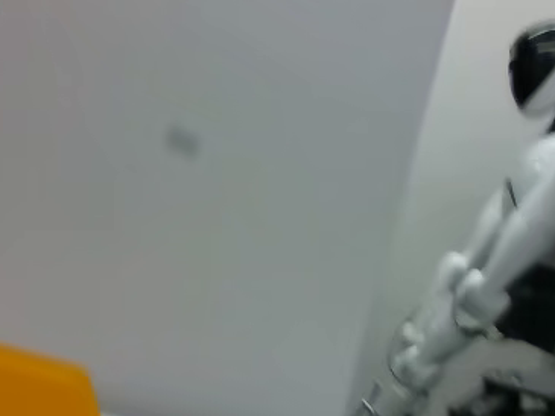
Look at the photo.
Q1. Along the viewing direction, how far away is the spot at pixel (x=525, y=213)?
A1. 1.924 metres

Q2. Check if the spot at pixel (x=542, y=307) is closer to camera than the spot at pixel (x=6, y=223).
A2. no

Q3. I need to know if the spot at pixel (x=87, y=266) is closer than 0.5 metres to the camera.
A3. no

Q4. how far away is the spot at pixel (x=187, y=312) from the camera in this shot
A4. 0.842 metres

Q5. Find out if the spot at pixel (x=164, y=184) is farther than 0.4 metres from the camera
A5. yes

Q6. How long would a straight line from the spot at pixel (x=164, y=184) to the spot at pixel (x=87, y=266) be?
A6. 0.106 metres

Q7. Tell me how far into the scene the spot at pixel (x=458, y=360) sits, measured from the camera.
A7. 2.629 metres

